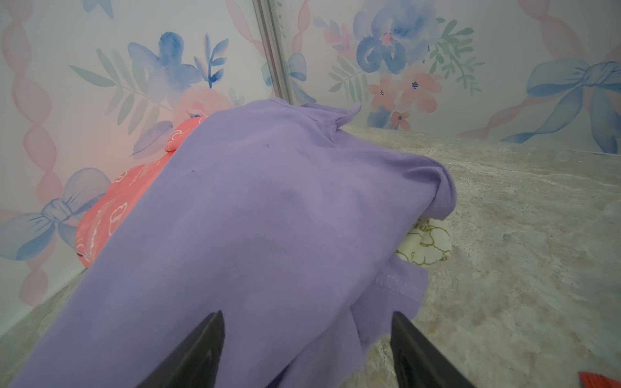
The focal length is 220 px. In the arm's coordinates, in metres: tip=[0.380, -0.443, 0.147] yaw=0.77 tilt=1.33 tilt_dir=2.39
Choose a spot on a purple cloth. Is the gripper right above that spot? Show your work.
Purple cloth: pixel (264, 231)
Spot straight below the gripper: (328, 374)
Error right in the picture ~ -0.031 m
Error up in the picture ~ 0.065 m
Picture right, in the arm's axes = (cos(yaw), sin(yaw)) = (cos(0.77), sin(0.77)) = (0.718, 0.696)
Picture up, in the arm's axes = (-sin(yaw), cos(yaw)) = (-0.696, 0.718)
Move = error right * picture right + error up * picture up = -0.031 * (0.718, 0.696) + 0.065 * (-0.696, 0.718) = (-0.067, 0.025) m
Goal = tip + move = (0.380, -0.443) + (-0.067, 0.025) = (0.313, -0.418) m
Length of the move = sqrt((-0.067)**2 + 0.025**2) = 0.072 m
Lined up (within 0.02 m)? 0.072 >= 0.02, so no
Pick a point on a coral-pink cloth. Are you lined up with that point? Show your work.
Coral-pink cloth: pixel (106, 214)
Spot straight below the gripper: (328, 374)
Error right in the picture ~ -0.206 m
Error up in the picture ~ 0.121 m
Picture right, in the arm's axes = (cos(yaw), sin(yaw)) = (cos(0.77), sin(0.77)) = (0.718, 0.696)
Picture up, in the arm's axes = (-sin(yaw), cos(yaw)) = (-0.696, 0.718)
Move = error right * picture right + error up * picture up = -0.206 * (0.718, 0.696) + 0.121 * (-0.696, 0.718) = (-0.232, -0.056) m
Goal = tip + move = (0.380, -0.443) + (-0.232, -0.056) = (0.148, -0.499) m
Length of the move = sqrt((-0.232)**2 + (-0.056)**2) = 0.239 m
Lined up (within 0.02 m)? 0.239 >= 0.02, so no
